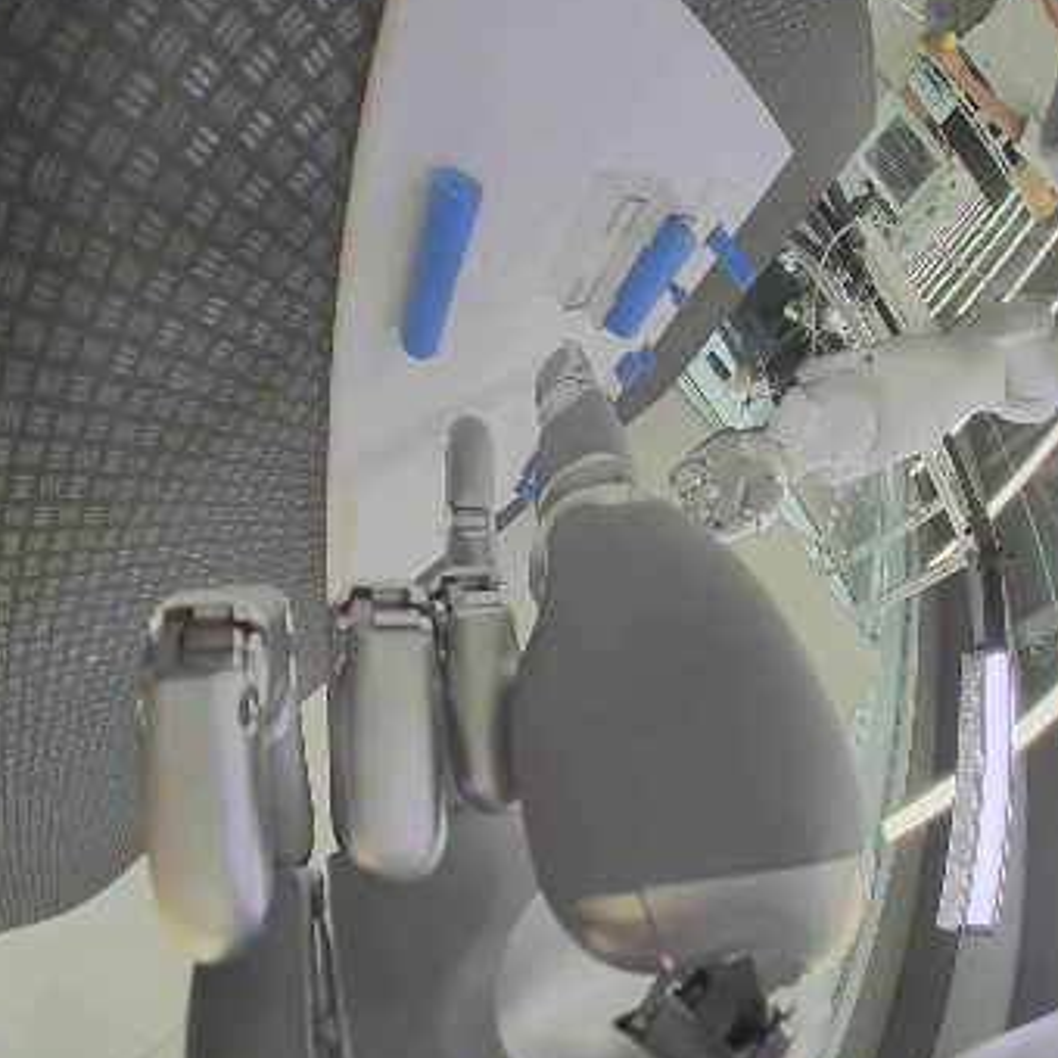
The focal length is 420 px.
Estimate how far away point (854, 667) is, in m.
1.139
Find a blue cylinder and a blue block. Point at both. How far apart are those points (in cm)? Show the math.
Blue cylinder: at (449, 210), depth ≈ 10.8 cm
Blue block: at (720, 241), depth ≈ 27.2 cm
Offset in the image plane ≈ 19.7 cm
Depth offset = 27.2 − 10.8 = 16.4 cm
Total distance = √(offset in the image plane² + depth offset²) = √(19.7² + 16.4²) = 25.6 cm
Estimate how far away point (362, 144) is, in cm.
8.8
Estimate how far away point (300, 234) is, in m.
0.095
